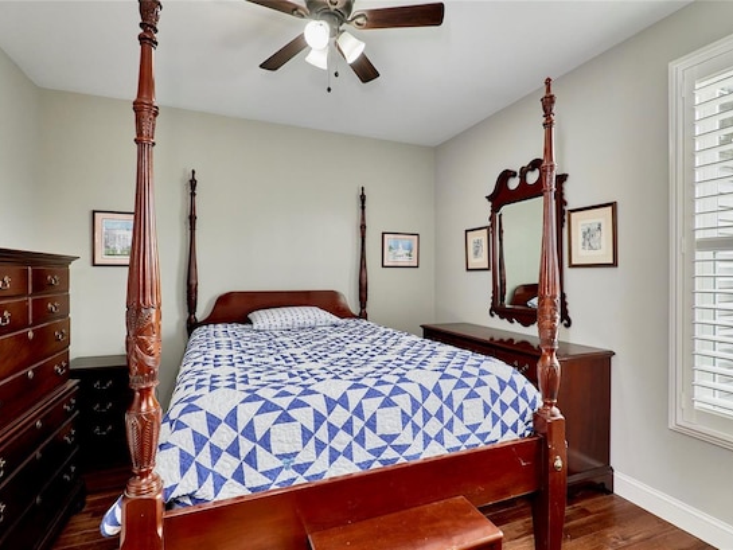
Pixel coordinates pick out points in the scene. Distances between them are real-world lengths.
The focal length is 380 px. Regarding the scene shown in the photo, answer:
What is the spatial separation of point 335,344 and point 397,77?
78.5 inches

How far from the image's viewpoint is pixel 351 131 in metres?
3.91

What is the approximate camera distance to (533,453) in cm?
173

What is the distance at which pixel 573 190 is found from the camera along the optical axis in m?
2.77

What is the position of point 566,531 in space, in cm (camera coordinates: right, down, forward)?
(106, 137, 207)

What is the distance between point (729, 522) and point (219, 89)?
13.5 ft

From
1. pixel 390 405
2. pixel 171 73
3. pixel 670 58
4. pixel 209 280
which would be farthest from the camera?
pixel 209 280

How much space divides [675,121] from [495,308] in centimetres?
182

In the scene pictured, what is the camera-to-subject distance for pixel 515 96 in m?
3.18

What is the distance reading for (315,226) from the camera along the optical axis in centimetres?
385

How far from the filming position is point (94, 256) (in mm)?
3057

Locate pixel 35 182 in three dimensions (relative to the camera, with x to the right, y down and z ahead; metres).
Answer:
(-2.55, -0.71, 2.87)

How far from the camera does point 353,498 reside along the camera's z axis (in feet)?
4.60

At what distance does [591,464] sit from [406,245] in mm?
2557

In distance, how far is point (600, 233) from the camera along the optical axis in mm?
2583

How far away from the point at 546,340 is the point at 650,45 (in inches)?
76.0

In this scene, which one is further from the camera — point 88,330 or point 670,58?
point 88,330

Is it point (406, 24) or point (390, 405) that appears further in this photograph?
point (406, 24)

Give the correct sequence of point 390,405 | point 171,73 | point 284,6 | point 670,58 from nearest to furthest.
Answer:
point 390,405 → point 284,6 → point 670,58 → point 171,73

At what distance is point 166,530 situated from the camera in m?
1.14

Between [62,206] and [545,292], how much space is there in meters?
3.52

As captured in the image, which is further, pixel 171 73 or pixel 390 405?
pixel 171 73

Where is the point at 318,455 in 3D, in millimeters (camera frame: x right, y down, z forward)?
(-179, 658, 1393)
